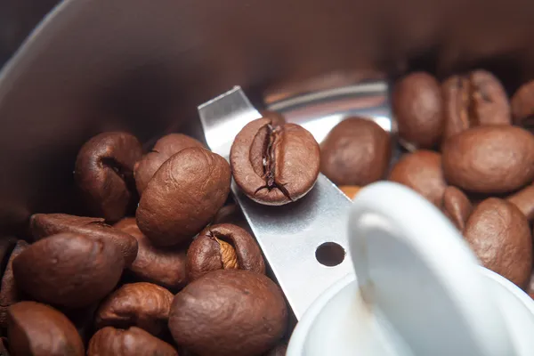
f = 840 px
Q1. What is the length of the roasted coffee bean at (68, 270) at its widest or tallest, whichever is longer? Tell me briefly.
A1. Probably 1.1 cm.

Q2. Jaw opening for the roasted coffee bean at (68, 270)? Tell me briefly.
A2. About 0.8 cm.

